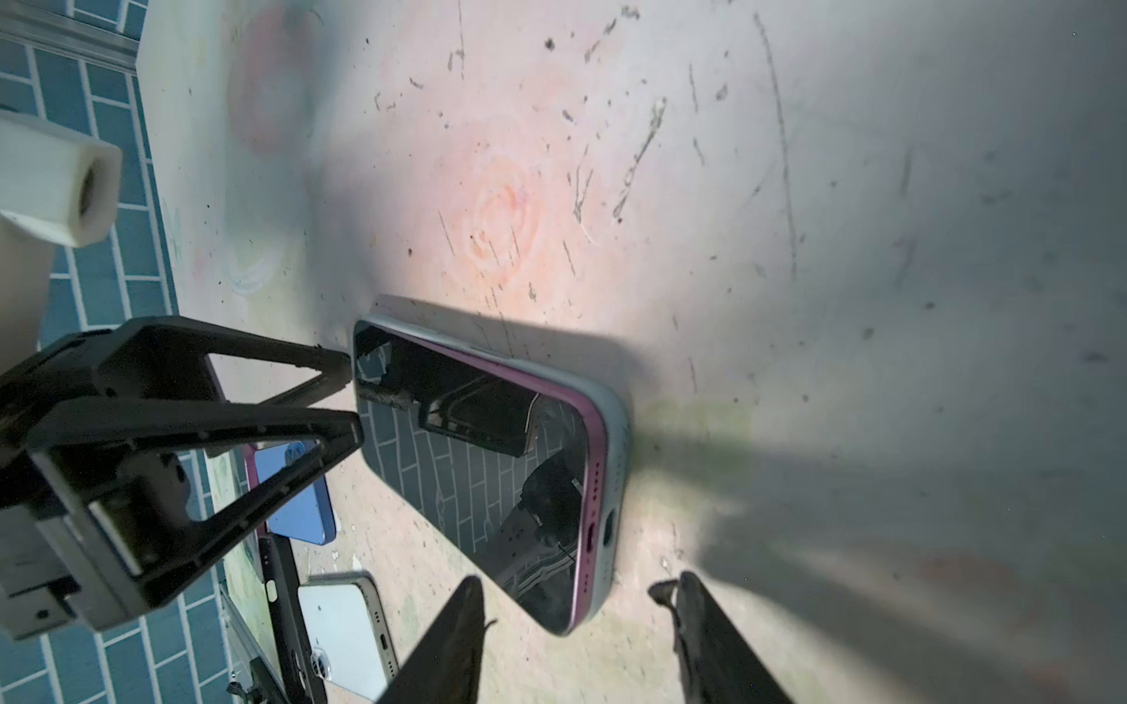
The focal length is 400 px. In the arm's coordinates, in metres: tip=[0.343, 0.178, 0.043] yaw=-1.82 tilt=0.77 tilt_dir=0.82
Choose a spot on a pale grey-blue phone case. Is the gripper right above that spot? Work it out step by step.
Pale grey-blue phone case: pixel (615, 464)
Spot straight below the gripper: (635, 541)
Error right in the picture ≈ -0.002 m
Error up in the picture ≈ 0.024 m
Picture right, in the arm's axes = (cos(yaw), sin(yaw)) = (cos(-1.82), sin(-1.82)) = (-0.247, -0.969)
Picture up, in the arm's axes = (-sin(yaw), cos(yaw)) = (0.969, -0.247)
Move = error right * picture right + error up * picture up = -0.002 * (-0.247, -0.969) + 0.024 * (0.969, -0.247) = (0.024, -0.004) m
Target = tip + move = (0.343, 0.178) + (0.024, -0.004) = (0.367, 0.174) m
Distance to move = sqrt(0.024^2 + (-0.004)^2) = 0.024 m
Lined up (within 0.02 m)? 0.024 >= 0.02, so no
